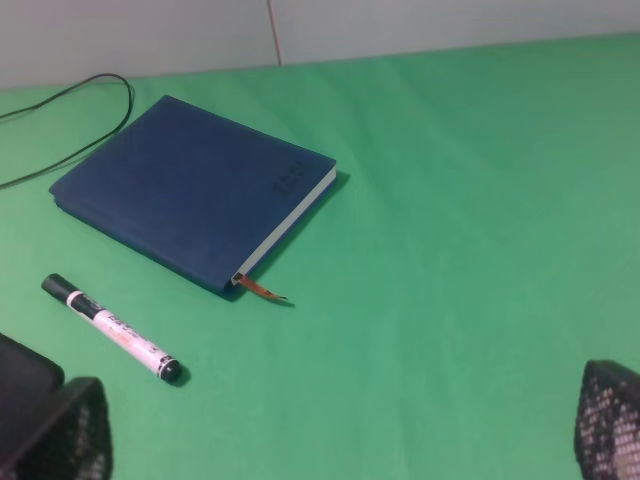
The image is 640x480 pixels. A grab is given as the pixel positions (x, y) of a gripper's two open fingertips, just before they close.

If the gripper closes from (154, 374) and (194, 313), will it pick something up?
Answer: No

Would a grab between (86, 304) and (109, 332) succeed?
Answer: No

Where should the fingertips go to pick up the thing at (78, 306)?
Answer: [[90, 345], [129, 310]]

